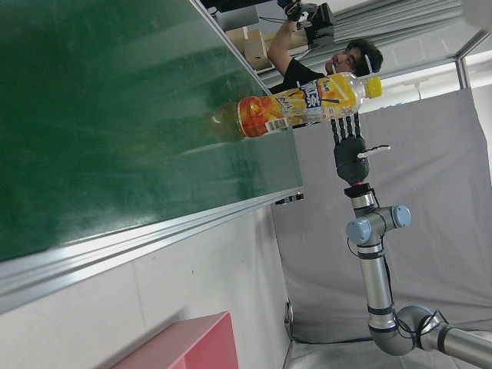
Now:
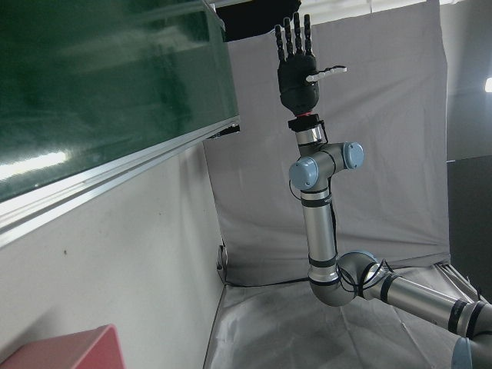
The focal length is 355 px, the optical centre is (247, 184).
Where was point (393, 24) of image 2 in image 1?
[432, 109]
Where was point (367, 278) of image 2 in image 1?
[423, 328]
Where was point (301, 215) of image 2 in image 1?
[360, 275]
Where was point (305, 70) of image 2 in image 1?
[356, 149]
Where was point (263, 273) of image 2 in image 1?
[326, 331]
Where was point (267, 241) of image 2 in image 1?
[329, 300]
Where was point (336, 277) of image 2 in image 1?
[393, 324]
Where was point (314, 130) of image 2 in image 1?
[366, 196]
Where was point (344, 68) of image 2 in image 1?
[388, 146]
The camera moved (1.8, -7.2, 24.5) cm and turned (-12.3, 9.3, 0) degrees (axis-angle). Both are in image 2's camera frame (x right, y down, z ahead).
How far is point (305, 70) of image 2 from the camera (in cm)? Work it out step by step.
Same point in image 1: (356, 149)
Lens distortion: small
Corrected for the turn = (356, 149) rotated by (12.3, -9.3, 0) degrees = (299, 72)
Parallax in x = 299 − 305 = -6 px, too small to triangulate
Depth by eye ≈ 98.4 cm
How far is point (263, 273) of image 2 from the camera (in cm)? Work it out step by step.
Same point in image 1: (326, 331)
Lens distortion: small
Corrected for the turn = (326, 331) rotated by (12.3, -9.3, 0) degrees = (264, 246)
Parallax in y = 246 − 273 = -27 px
Pixels from centre = 246 − 184 = 62 px
Depth = (focal length × move down − pixels from centre × move ahead) ÷ parallax = (355 × (-7.2) − 62 × 24.5) ÷ (-27) = (-2556 − 1519) ÷ (-27) = -4075 ÷ (-27) = 150.9 cm
